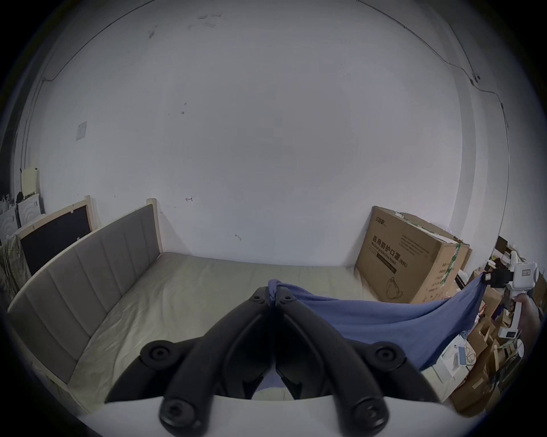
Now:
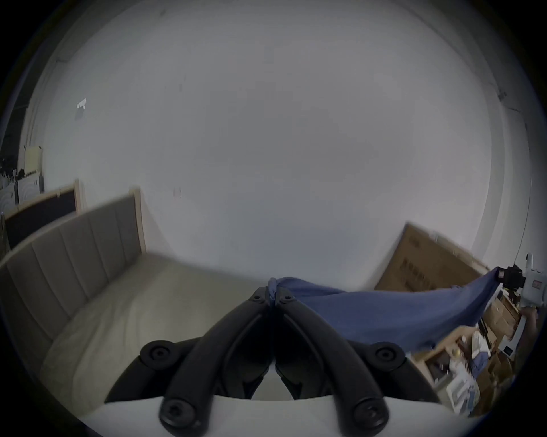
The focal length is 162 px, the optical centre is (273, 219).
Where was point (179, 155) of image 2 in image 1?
[189, 172]
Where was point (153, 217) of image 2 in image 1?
[169, 222]
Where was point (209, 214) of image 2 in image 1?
[217, 215]
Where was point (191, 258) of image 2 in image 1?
[203, 252]
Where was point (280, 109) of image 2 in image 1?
[262, 132]
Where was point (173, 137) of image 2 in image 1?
[182, 158]
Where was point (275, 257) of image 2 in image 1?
[269, 242]
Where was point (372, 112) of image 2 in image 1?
[334, 124]
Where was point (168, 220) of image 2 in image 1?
[182, 223]
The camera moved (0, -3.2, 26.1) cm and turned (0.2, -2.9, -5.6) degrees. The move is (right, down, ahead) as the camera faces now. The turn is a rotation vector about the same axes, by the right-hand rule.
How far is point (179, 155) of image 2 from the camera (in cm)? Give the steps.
Match in image 1: (189, 172)
Lens distortion: too large to triangulate
Depth by eye ~ 63.4 cm
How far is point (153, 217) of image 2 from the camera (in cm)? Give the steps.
Match in image 1: (169, 222)
Lens distortion: too large to triangulate
Depth by eye ~ 72.5 cm
